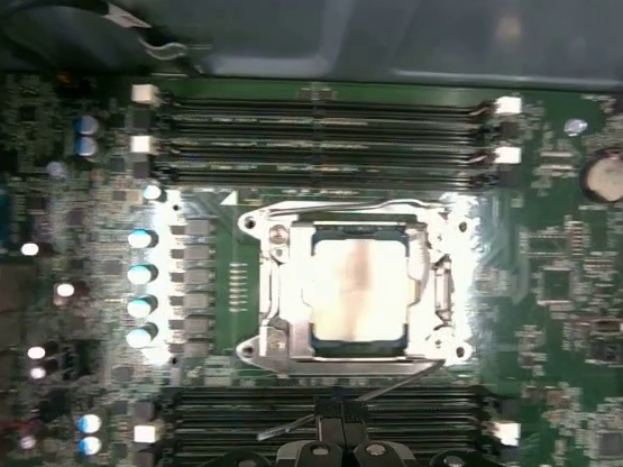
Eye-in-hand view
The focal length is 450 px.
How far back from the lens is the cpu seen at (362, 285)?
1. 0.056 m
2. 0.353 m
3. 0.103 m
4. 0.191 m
4. 0.191 m
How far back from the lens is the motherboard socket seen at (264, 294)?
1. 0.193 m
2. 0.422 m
1. 0.193 m
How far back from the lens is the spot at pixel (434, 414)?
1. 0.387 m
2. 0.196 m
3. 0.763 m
2. 0.196 m
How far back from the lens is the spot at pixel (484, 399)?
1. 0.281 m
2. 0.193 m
2. 0.193 m
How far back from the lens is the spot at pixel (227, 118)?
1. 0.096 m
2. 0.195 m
2. 0.195 m
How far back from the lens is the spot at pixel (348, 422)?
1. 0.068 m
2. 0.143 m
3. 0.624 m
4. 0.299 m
2. 0.143 m
